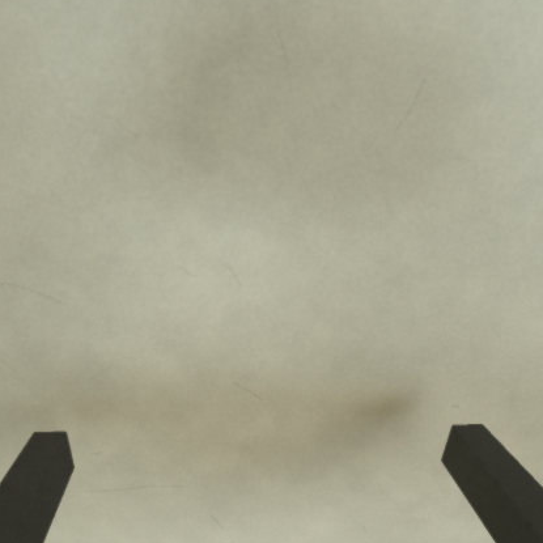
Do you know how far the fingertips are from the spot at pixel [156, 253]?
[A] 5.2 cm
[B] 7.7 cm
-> A
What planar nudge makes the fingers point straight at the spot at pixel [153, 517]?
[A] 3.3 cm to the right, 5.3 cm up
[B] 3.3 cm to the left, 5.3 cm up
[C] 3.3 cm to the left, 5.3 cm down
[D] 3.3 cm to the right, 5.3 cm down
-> C
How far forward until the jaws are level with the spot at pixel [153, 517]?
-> 2.2 cm.
